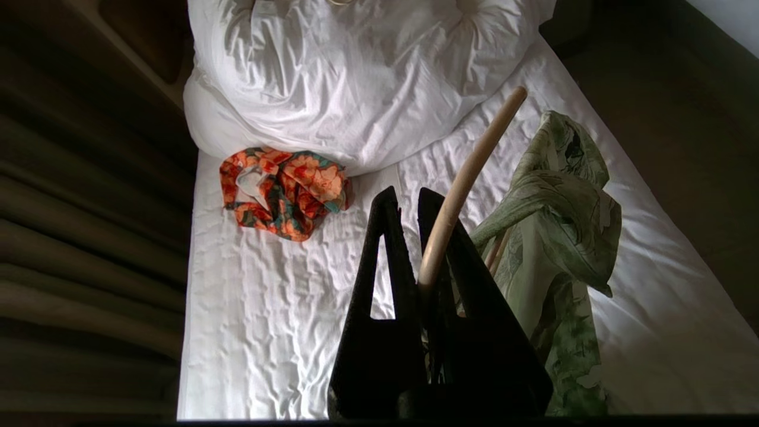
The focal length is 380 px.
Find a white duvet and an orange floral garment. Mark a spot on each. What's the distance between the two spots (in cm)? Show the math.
White duvet: pixel (270, 286), depth ≈ 98.6 cm
Orange floral garment: pixel (304, 182), depth ≈ 97.2 cm
Difference across the image ≈ 28.2 cm
Depth difference = 98.6 − 97.2 = 1.4 cm
Distance = √(difference across the image² + depth difference²) = √(28.2² + 1.4²) = 28.2 cm
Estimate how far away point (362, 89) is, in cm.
88.4
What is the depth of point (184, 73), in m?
1.437
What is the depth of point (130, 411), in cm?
156.8
